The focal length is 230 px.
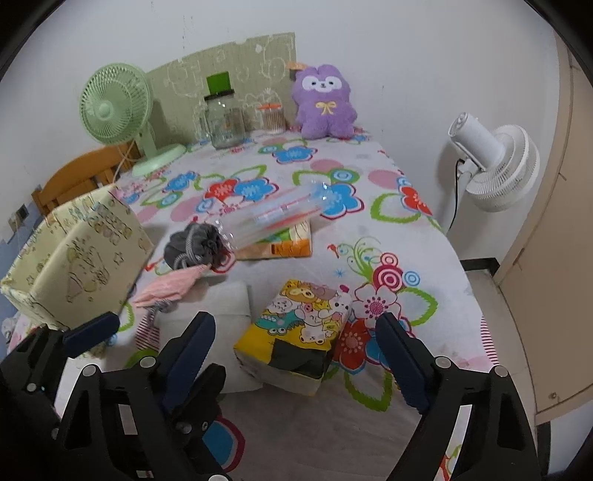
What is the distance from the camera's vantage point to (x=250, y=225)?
0.182 metres

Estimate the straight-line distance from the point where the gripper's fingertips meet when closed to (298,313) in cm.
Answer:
0.9

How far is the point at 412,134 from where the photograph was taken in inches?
21.64

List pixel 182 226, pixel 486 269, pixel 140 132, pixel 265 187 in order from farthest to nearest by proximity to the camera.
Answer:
1. pixel 486 269
2. pixel 140 132
3. pixel 265 187
4. pixel 182 226

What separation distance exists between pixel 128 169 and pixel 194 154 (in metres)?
0.335

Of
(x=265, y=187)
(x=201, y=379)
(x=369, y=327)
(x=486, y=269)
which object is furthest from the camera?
(x=486, y=269)

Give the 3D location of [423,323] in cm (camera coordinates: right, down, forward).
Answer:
(9.8, 5.4, 14.9)

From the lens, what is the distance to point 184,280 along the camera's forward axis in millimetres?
158

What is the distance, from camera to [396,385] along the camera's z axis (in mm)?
121

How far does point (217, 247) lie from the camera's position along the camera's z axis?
7.86 inches

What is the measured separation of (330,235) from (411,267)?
0.086 meters

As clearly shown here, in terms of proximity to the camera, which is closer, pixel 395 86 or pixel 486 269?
pixel 395 86

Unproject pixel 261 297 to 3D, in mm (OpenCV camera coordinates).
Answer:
(-27, 36, 184)

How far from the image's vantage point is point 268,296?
18.3 centimetres

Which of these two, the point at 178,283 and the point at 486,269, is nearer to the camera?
the point at 178,283

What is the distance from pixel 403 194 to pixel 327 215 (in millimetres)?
115

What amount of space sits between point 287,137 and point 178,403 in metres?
0.529

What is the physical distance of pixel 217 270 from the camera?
0.209 metres

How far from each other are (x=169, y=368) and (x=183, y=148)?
2.063 feet

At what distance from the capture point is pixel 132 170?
1.607 feet

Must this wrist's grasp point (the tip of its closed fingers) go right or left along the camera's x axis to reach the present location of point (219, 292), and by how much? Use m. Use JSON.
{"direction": "left", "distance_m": 0.061}

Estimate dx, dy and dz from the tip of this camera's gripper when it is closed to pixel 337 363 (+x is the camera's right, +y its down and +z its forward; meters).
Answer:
(0.027, 0.037, 0.009)

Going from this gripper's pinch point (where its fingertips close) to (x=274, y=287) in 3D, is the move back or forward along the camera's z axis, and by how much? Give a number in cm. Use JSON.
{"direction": "forward", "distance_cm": 6.0}

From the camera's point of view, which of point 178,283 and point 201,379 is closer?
point 201,379

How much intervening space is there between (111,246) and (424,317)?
287 millimetres

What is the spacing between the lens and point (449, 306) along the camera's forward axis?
0.154 meters

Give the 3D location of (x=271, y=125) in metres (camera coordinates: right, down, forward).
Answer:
(-0.058, -0.316, 0.498)
